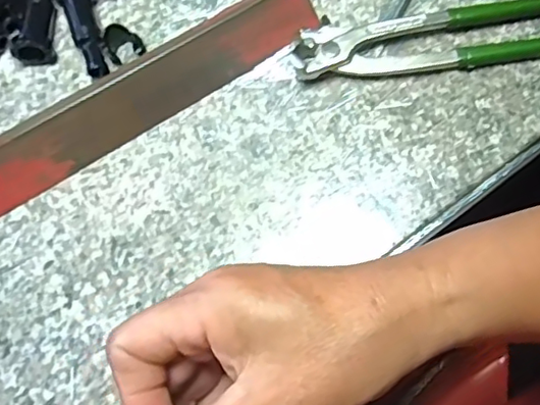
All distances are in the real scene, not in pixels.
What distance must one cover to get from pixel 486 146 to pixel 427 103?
0.046 m

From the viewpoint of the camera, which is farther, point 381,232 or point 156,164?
point 156,164

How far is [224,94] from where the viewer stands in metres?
0.391

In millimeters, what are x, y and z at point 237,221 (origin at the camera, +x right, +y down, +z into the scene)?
(-17, 10, 363)

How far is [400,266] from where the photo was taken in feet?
0.769

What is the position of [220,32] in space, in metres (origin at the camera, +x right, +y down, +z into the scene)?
(-0.030, -0.106, 0.375)

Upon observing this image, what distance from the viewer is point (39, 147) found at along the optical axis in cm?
38.3

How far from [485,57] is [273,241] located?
174 mm

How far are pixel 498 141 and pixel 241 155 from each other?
158mm

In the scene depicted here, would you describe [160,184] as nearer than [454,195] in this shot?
No

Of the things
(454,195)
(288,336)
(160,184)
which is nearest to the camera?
(288,336)

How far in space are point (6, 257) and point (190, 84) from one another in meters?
0.142

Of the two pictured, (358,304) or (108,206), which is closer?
(358,304)

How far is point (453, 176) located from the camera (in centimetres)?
34.7

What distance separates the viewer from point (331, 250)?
1.139 ft

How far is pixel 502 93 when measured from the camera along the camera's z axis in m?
0.357

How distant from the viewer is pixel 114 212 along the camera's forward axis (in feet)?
1.246

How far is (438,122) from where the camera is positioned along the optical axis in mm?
359

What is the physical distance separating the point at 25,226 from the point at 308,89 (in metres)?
0.183

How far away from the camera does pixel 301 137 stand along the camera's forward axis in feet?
1.222

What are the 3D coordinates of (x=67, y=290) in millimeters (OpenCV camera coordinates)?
(-109, 46, 370)

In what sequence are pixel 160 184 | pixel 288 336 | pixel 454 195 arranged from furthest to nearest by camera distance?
1. pixel 160 184
2. pixel 454 195
3. pixel 288 336

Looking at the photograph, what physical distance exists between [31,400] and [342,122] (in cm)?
22.3
